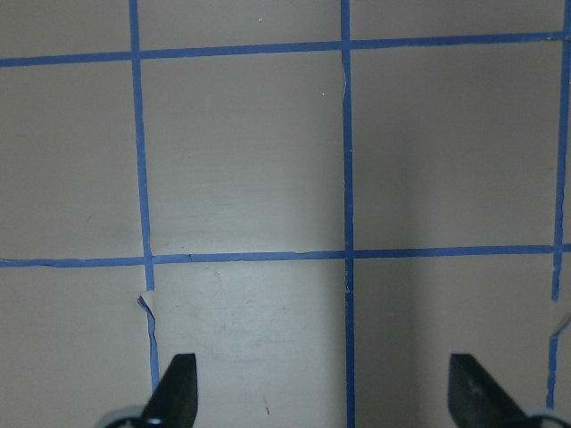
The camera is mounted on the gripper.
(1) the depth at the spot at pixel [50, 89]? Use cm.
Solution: Roughly 48.3 cm
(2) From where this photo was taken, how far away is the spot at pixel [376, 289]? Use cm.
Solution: Roughly 49.4 cm
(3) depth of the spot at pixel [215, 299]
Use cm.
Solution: Roughly 50.3 cm
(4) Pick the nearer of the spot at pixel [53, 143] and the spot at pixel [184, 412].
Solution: The spot at pixel [184, 412]
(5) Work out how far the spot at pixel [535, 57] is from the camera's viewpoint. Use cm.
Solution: Roughly 45.9 cm
